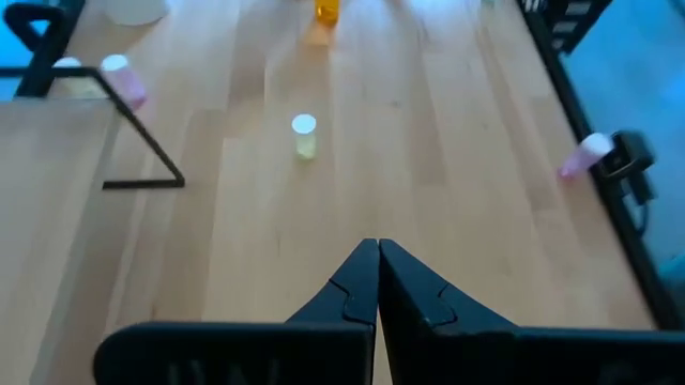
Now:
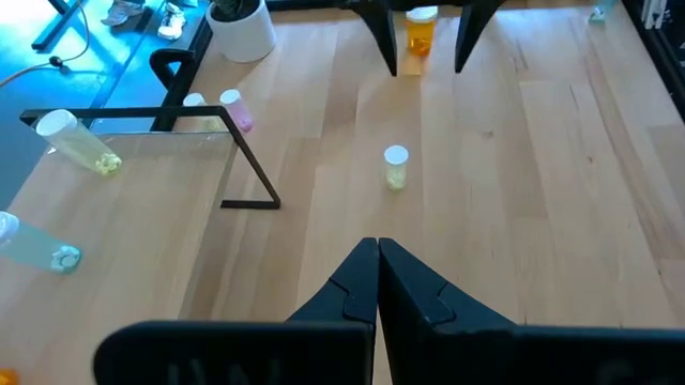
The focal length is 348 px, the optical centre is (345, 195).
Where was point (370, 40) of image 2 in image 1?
[277, 6]
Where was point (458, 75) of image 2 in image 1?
[365, 46]
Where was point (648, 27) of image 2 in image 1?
[527, 9]
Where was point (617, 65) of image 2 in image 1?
[504, 41]
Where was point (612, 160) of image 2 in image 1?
[501, 127]
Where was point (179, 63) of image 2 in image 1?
[46, 22]
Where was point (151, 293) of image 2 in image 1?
[15, 289]
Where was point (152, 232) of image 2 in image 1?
[12, 218]
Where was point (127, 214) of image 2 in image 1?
out of view
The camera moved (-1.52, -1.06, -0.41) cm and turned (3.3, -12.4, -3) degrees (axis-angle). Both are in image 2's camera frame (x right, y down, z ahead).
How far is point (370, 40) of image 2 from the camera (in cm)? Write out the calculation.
Same point in image 1: (277, 6)
Lens distortion: small
With the camera's turn undone = (277, 6) rotated by (-3.3, 12.4, 3) degrees = (363, 33)
Parallax in x = 363 - 370 = -7 px, too small to triangulate
Depth by eye: about 59.3 cm
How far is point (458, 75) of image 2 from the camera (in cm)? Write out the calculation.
Same point in image 1: (365, 46)
Lens distortion: small
With the camera's turn undone = (365, 46) rotated by (-3.3, 12.4, 3) degrees = (449, 67)
Parallax in x = 449 - 458 = -9 px, too small to triangulate
Depth by eye: about 52.7 cm
